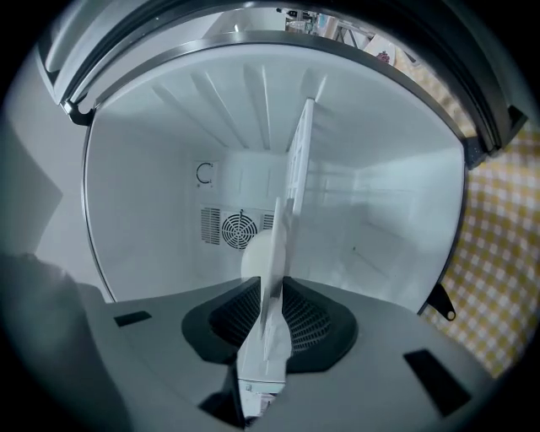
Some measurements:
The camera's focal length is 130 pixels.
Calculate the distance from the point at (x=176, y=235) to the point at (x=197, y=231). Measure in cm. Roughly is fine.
roughly 5 cm
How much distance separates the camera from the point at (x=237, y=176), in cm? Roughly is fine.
roughly 26 cm
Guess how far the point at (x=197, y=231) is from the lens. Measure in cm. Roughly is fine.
roughly 28 cm
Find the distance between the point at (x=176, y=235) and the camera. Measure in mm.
roughly 242 mm
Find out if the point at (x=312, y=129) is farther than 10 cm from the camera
yep
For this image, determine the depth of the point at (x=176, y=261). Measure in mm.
roughly 243 mm
